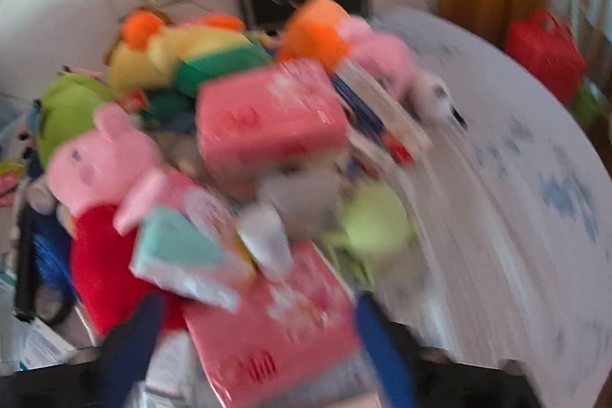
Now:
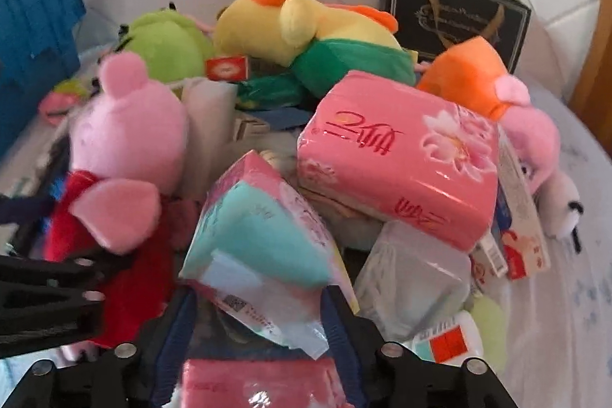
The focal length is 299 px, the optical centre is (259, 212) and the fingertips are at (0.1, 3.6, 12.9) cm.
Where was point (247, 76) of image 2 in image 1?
[147, 103]
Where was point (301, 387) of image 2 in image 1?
[260, 286]
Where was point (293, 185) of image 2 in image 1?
[203, 181]
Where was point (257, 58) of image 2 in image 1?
[147, 89]
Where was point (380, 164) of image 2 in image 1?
[256, 133]
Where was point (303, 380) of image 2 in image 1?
[260, 279]
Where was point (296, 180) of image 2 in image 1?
[207, 170]
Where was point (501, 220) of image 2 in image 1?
[376, 128]
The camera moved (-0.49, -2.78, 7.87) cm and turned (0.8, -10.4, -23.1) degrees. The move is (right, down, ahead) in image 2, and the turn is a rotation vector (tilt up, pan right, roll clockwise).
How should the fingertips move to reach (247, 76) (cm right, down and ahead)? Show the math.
In image 1: (147, 103)
Lens distortion: too large to triangulate
Depth by eye ≈ 25.2 cm
Right of the camera ≈ -1.1 cm
Down from the camera ≈ -12.3 cm
Offset = (right, down, depth) - fingertips = (-1.1, -12.3, 25.2) - (0.1, 3.6, 12.9) = (-1.2, -15.9, 12.3) cm
Would closing now pinch that exact spot? no
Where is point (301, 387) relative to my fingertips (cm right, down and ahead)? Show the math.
In image 1: (260, 286)
Lens distortion: too large to triangulate
Depth by eye ≈ 13.0 cm
Right of the camera ≈ 2.1 cm
Down from the camera ≈ 8.8 cm
Offset = (right, down, depth) - fingertips = (2.1, 8.8, 13.0) - (0.1, 3.6, 12.9) = (2.0, 5.2, 0.1) cm
Would closing now pinch that exact spot? no
